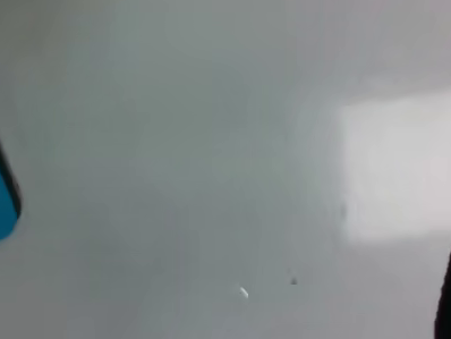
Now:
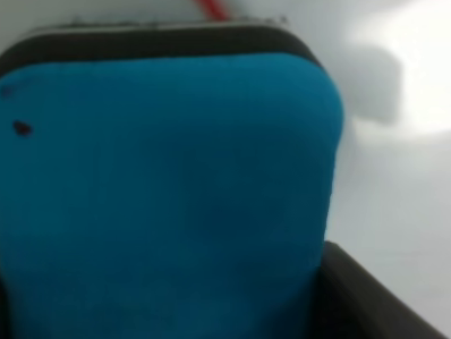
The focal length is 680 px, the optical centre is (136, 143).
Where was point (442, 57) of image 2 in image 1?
out of view
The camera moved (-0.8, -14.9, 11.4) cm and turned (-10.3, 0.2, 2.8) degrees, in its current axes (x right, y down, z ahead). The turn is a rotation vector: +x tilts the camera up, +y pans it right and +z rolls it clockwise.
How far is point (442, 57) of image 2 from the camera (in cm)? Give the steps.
Same point in image 1: out of view, so can't triangulate
Depth ≈ 11.4 cm
